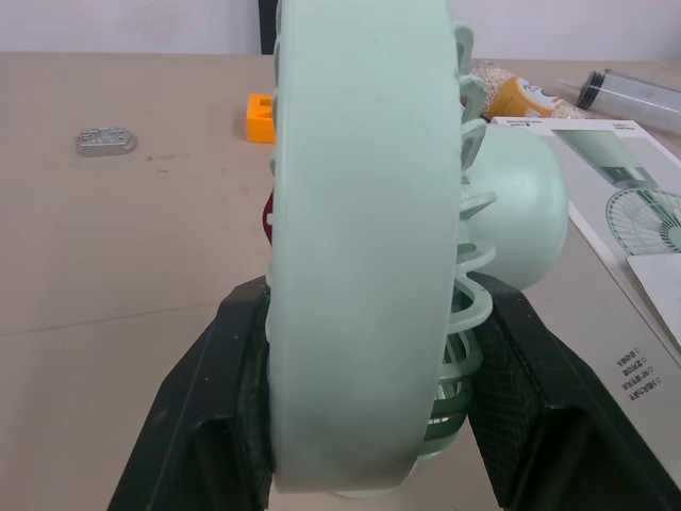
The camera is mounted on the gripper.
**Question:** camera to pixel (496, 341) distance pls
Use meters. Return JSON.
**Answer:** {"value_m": 0.069}

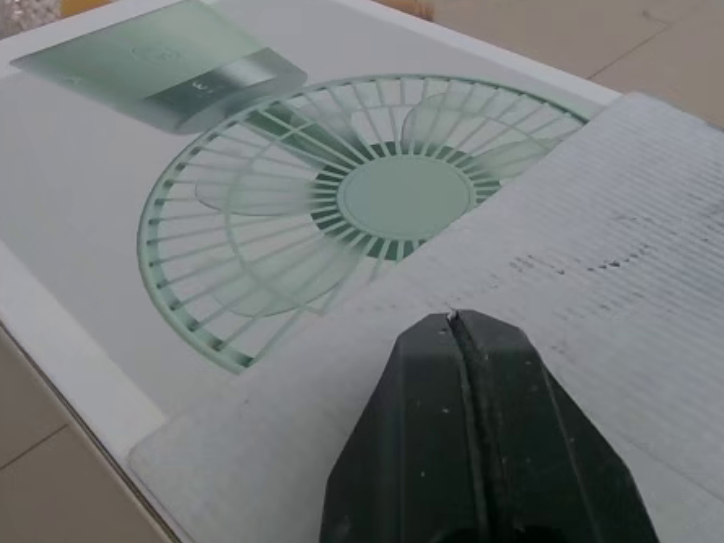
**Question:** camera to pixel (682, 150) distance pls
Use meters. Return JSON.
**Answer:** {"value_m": 0.146}

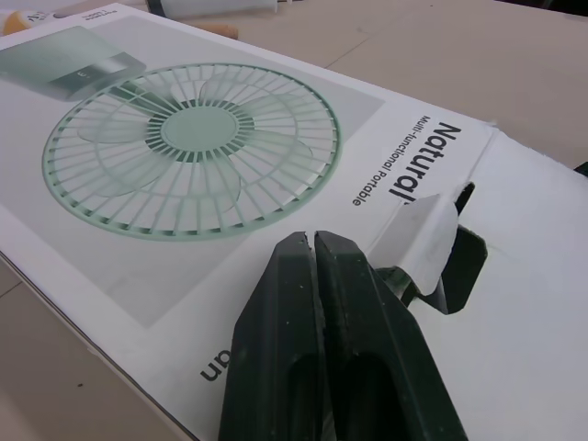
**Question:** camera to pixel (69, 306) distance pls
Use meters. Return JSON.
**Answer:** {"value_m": 0.094}

